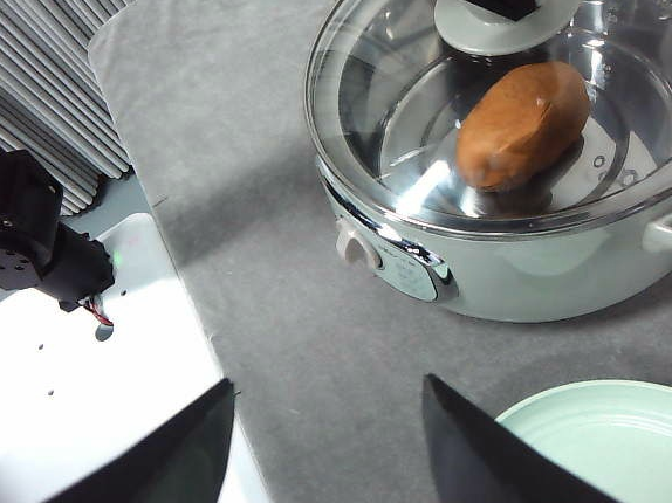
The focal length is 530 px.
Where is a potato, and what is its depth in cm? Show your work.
Position in the image: (523, 123)
Edges: (486, 91), (556, 162)
Span in the image = sqrt((556 - 486)**2 + (162 - 91)**2) = 100 px
Actual span ~ 6.3 cm
Depth = focal length * actual span / span in the image = 530 * 6.3 / 100 = 33.4 cm
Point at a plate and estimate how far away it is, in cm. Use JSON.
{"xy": [596, 455], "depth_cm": 31.0}
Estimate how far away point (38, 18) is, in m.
1.246
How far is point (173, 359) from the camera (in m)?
0.441
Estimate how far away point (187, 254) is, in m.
0.484
